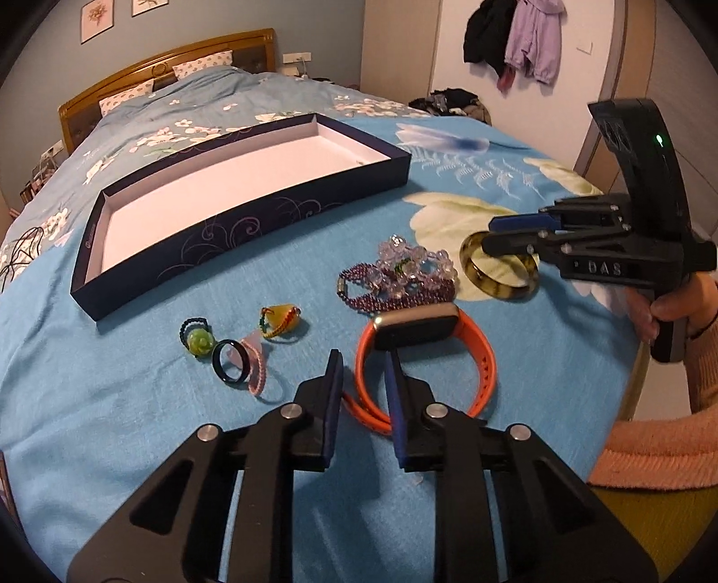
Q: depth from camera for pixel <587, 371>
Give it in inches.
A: That's 5.1 inches.
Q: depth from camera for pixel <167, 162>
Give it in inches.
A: That's 9.3 inches.
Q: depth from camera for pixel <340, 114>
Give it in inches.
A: That's 27.4 inches.
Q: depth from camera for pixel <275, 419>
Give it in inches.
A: That's 2.7 inches.
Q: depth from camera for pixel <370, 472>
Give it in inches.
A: That's 3.9 inches.
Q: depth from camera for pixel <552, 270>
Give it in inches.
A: That's 7.3 inches.
